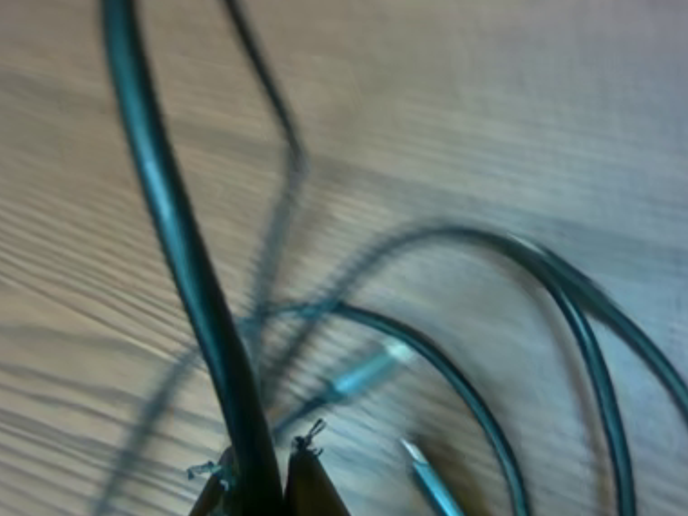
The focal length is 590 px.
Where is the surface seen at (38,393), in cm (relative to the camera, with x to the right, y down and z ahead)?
(-12.5, 5.6, 22.7)

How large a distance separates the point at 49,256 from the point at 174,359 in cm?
7.5

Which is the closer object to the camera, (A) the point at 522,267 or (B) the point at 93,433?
(A) the point at 522,267

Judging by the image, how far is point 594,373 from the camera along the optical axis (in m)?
0.181

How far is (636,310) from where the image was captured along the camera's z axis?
0.185m

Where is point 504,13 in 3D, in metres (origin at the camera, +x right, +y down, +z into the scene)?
(0.055, -0.085, 0.210)

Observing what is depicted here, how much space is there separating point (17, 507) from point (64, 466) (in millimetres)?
28

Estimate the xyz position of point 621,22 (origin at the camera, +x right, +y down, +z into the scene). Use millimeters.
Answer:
(90, -77, 201)

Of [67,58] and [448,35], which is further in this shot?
[67,58]

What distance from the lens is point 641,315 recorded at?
0.604 ft

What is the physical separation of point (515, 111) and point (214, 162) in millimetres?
111

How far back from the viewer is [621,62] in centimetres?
19.9

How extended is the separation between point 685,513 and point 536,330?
0.063 metres

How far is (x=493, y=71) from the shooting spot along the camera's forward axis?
20.8cm

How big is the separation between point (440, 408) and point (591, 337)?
5.0 cm

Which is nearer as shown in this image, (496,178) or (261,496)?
(261,496)

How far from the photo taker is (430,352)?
7.62 inches

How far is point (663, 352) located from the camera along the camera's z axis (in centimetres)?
18.1

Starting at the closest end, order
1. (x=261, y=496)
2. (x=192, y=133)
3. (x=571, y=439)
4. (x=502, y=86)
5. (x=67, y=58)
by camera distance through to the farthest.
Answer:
(x=261, y=496)
(x=571, y=439)
(x=502, y=86)
(x=192, y=133)
(x=67, y=58)

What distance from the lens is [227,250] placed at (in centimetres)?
21.9

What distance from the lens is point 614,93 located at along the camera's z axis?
0.197 m

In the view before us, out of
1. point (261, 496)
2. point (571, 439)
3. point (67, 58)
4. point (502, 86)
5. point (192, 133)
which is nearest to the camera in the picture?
point (261, 496)

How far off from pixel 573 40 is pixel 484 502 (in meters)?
0.152
